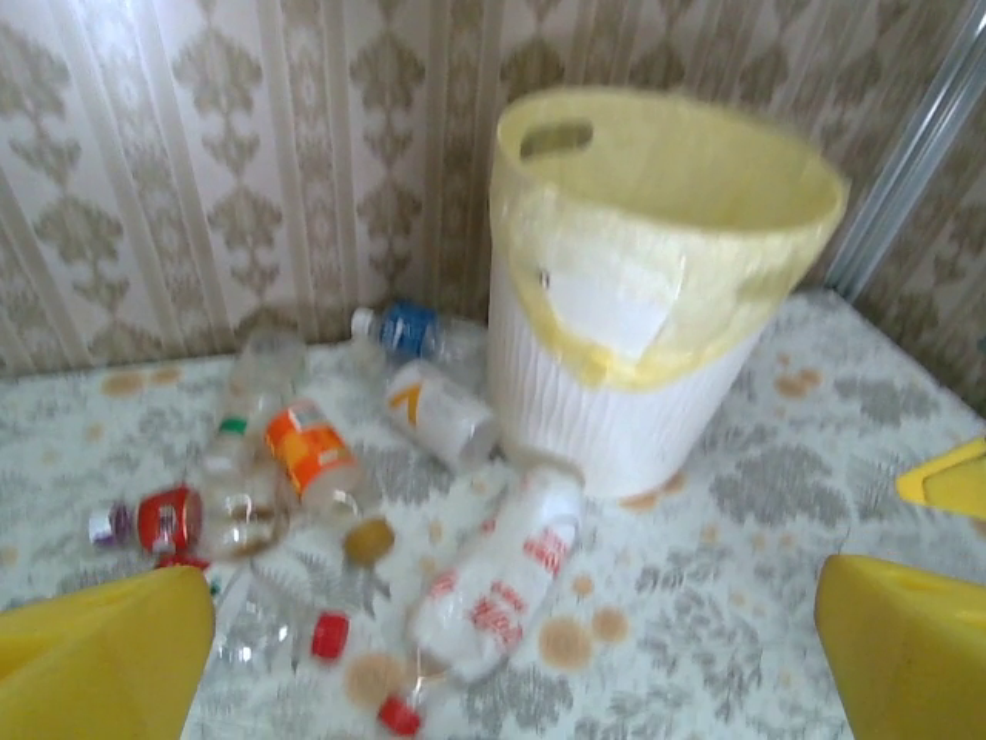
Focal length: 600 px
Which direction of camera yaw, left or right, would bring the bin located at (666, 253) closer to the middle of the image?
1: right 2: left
1
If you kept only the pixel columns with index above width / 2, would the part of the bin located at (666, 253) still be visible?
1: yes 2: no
1
